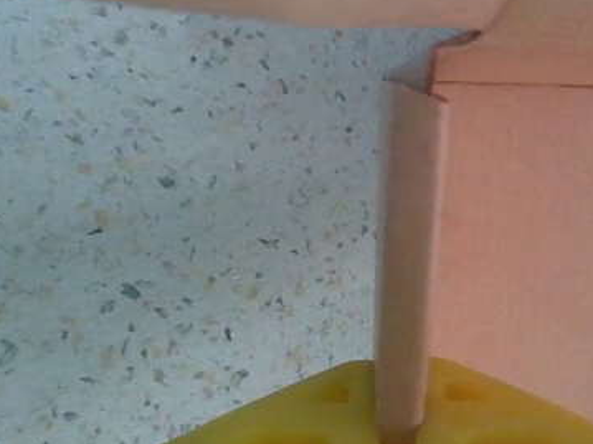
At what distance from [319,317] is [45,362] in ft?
0.249

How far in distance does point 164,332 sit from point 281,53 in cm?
8.1

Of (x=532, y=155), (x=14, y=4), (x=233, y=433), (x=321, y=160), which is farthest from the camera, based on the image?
(x=321, y=160)

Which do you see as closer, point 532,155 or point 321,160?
point 532,155

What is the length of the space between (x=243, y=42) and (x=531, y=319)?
0.108 metres

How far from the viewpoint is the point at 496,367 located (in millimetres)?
109

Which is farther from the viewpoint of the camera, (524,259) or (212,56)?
(212,56)

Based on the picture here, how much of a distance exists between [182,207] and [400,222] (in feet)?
0.345

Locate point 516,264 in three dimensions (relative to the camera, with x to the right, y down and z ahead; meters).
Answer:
(0.037, 0.007, 0.104)

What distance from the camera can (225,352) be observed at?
0.172 meters

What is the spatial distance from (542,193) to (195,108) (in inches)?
3.71

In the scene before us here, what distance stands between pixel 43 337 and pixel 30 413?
15mm

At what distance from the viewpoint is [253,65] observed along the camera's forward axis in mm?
176

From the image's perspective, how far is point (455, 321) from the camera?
0.108m

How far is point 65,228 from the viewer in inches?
5.72

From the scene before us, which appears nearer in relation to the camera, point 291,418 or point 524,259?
point 291,418

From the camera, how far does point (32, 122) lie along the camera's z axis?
140 mm

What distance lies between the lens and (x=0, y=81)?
136 millimetres

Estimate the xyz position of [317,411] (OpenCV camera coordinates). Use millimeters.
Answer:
(3, 22, 77)

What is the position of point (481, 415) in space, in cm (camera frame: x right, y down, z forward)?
(2.1, 2.2, 7.3)

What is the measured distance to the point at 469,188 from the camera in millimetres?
102

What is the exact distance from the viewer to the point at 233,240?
0.567 ft

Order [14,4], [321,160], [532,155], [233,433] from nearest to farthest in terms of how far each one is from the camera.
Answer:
[233,433]
[532,155]
[14,4]
[321,160]
